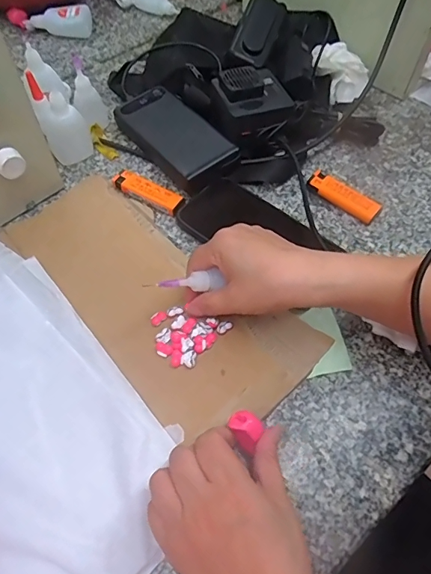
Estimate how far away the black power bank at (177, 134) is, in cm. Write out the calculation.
Edges: (137, 96), (219, 176)
Real size ≈ 12.6 cm
Size in the image = √((219 - 137)² + (176 - 96)²) = 115 px
Focal length ≈ 440 px
Distance = focal length × real size / size in the image = 440 × 12.6 / 115 = 48.2 cm
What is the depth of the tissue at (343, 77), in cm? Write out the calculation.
Edges: (327, 43), (353, 101)
Real size ≈ 7.7 cm
Size in the image = √((353 - 327)² + (101 - 43)²) = 64 px
Distance = focal length × real size / size in the image = 440 × 7.7 / 64 = 52.9 cm
